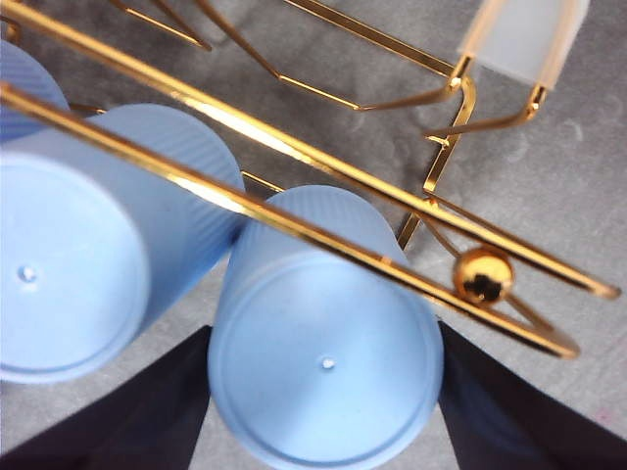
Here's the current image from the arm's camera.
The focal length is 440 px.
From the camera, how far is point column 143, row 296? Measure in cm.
Approximately 10.3 centimeters

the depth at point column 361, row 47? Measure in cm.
Approximately 22.4 centimeters

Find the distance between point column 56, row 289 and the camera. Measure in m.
Approximately 0.102 meters

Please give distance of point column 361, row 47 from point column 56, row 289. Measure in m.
Approximately 0.181 meters

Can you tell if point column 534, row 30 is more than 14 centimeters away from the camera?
No

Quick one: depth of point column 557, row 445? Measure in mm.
Approximately 69 millimeters

